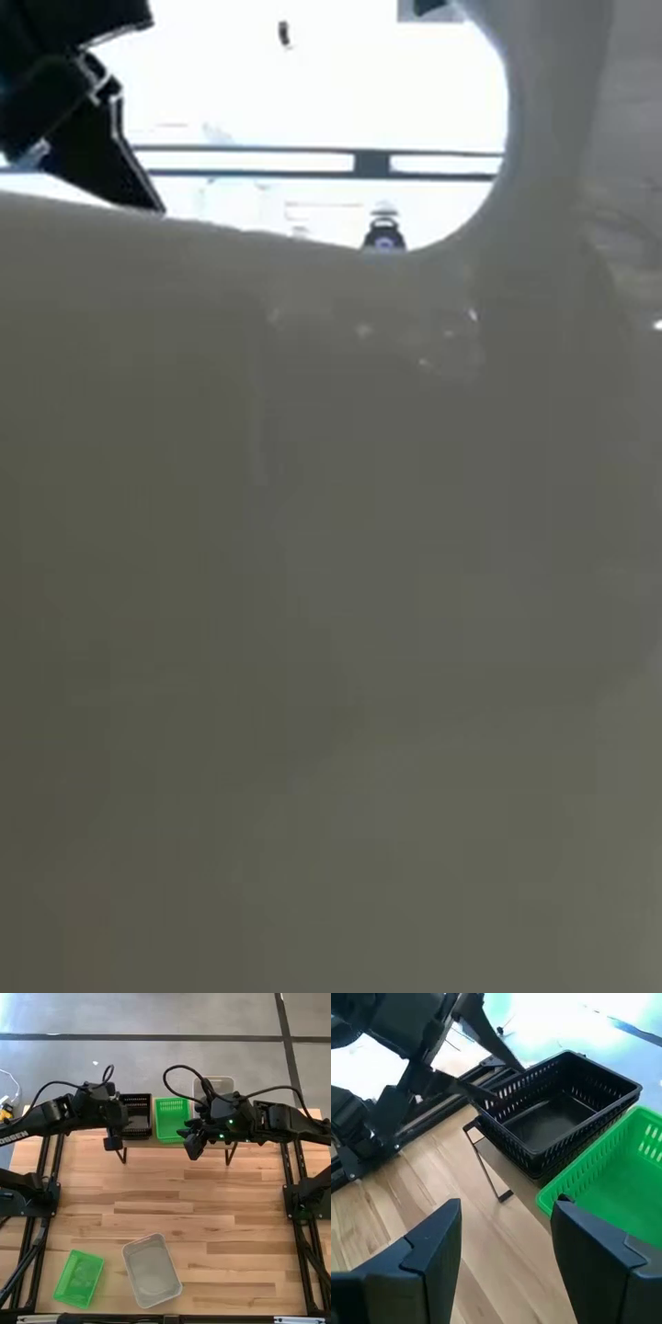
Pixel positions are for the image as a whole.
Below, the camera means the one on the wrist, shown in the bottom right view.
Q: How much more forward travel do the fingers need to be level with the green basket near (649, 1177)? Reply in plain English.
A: Approx. 7.8 inches.
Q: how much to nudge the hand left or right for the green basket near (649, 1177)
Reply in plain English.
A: Looks like 6.8 inches right.
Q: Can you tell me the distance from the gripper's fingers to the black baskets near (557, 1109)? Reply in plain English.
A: About 12.9 inches.
